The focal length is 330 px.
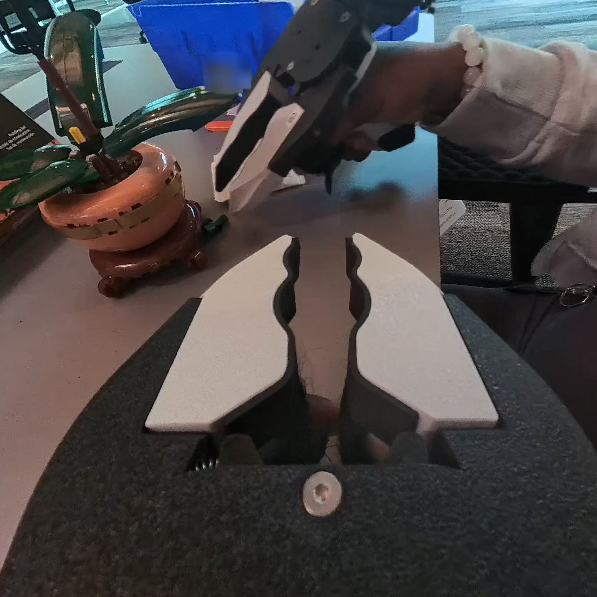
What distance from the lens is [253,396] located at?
7.1 centimetres

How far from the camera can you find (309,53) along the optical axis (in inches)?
7.20

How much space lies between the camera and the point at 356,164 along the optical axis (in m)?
0.283

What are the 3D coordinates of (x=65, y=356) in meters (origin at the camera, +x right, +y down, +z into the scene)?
(-0.141, 0.033, 0.222)

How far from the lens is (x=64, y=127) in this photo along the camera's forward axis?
0.643 feet

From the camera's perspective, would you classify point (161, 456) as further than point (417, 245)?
No

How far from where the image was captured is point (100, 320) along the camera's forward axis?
23.5cm

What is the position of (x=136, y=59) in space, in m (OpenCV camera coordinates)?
(-0.302, -0.454, 0.607)

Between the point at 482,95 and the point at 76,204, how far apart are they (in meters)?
0.261

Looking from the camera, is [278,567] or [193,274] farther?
[193,274]

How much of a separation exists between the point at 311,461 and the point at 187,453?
0.108m

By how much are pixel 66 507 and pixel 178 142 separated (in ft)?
1.276

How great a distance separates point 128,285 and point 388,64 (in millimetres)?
234

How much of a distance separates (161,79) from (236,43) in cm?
25.4

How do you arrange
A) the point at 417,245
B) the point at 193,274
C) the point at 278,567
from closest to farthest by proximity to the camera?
the point at 278,567 → the point at 417,245 → the point at 193,274

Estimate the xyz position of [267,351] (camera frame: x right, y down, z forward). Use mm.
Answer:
(-7, 12, 81)

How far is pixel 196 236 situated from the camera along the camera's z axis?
0.238 m

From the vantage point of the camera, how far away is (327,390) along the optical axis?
0.175 meters

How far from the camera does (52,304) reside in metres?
0.253

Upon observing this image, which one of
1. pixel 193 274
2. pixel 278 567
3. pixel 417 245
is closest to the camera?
pixel 278 567

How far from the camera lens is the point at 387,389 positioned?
0.070 metres

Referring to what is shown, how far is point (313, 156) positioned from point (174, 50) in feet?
1.086
